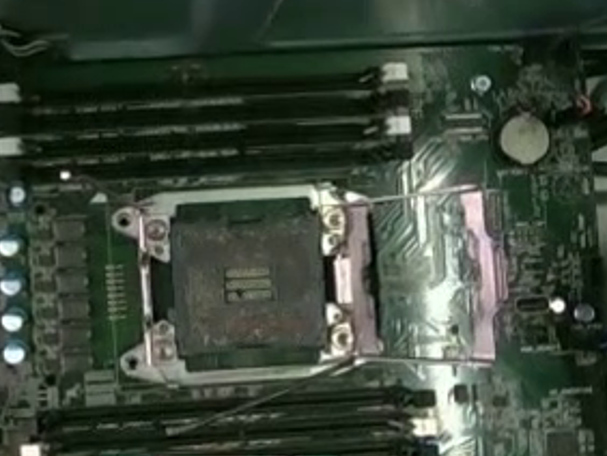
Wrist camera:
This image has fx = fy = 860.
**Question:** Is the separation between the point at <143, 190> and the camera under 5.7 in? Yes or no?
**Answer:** No

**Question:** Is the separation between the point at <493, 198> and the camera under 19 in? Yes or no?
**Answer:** Yes

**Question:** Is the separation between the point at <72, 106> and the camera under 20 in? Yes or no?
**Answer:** Yes

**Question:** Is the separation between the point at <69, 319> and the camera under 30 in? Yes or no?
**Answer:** Yes

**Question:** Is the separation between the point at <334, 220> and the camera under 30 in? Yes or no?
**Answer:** Yes

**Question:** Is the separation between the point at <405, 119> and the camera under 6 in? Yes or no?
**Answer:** No

